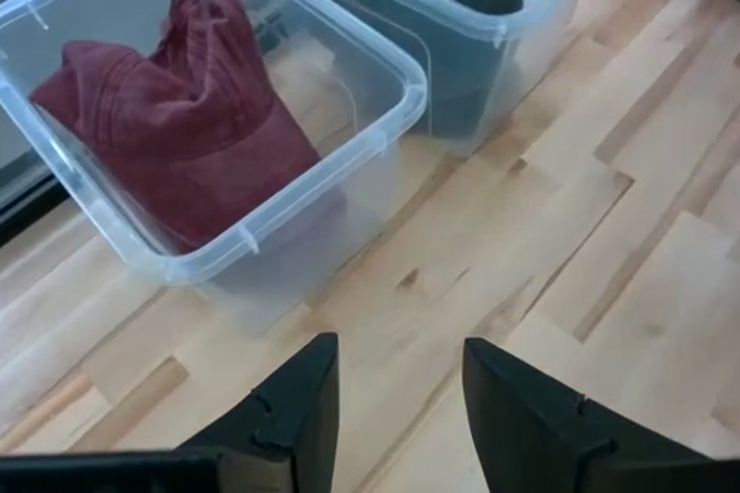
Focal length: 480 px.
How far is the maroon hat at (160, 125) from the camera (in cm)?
32.3
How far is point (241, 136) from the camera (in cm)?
32.7
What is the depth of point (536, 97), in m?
0.454
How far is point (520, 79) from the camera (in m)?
0.452
